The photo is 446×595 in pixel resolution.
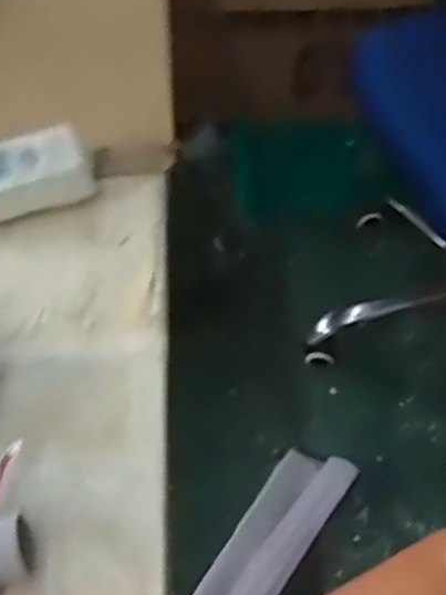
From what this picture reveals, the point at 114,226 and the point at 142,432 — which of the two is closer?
the point at 142,432

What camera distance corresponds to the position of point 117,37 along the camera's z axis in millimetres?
654

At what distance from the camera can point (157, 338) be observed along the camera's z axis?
1.499ft

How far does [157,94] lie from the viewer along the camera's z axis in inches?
24.59

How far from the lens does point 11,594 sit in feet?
1.182

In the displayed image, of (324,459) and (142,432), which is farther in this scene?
(324,459)

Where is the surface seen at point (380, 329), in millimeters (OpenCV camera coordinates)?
(290, 59, 1298)

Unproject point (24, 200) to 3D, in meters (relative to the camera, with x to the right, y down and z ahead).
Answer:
(-0.136, -0.066, 0.496)

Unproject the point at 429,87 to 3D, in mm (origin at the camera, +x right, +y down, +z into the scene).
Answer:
(254, -256, 884)

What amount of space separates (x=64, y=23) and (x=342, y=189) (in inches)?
34.06

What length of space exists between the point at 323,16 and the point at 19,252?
778mm

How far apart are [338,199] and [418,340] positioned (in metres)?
0.344

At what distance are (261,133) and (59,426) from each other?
3.595 ft

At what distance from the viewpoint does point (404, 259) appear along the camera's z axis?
1446 millimetres

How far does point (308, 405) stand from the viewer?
48.03 inches

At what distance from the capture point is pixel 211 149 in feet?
4.706

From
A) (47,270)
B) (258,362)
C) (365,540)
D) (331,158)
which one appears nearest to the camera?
(47,270)

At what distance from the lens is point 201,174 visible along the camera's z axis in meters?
1.440

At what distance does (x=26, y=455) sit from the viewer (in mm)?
407

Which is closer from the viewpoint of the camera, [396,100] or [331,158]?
[396,100]

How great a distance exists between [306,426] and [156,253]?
0.774 meters

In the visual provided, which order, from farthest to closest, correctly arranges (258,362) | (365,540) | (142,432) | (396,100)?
(258,362), (365,540), (396,100), (142,432)

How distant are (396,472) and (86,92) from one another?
2.694ft
